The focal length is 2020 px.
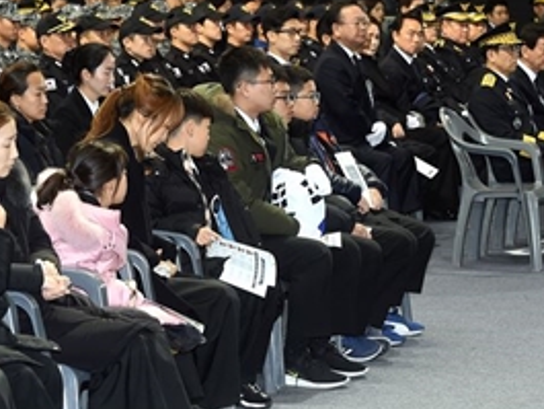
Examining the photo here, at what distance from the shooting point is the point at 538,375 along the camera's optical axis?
25.1 feet

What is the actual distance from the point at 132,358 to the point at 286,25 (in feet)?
19.3

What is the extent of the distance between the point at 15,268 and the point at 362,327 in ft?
7.43

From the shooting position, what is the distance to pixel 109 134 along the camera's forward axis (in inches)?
272

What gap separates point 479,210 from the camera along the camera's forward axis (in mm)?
10936

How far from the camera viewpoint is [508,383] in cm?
752

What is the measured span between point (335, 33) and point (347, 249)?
3.22 m

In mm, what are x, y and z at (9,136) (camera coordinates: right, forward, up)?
(-778, 5972, 201)

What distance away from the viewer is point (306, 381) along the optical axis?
747 centimetres

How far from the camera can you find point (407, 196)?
11.5 metres

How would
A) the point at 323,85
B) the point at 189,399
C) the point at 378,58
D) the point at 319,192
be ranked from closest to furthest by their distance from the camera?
the point at 189,399, the point at 319,192, the point at 323,85, the point at 378,58

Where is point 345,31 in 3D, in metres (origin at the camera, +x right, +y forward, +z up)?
(0.40, 10.80, 0.92)

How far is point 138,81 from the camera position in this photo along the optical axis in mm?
6943

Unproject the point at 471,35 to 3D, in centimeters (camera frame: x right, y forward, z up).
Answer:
(154, 1558, 130)

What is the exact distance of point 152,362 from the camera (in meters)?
5.99

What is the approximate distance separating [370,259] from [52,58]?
3.00 meters

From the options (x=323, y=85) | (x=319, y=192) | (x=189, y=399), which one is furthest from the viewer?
(x=323, y=85)

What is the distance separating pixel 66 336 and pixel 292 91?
289 cm

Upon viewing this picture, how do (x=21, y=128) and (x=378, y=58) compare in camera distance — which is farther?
(x=378, y=58)

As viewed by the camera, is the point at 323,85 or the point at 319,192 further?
the point at 323,85

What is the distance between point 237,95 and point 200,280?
1159mm

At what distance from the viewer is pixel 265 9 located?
47.4 ft

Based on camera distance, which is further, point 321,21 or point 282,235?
point 321,21
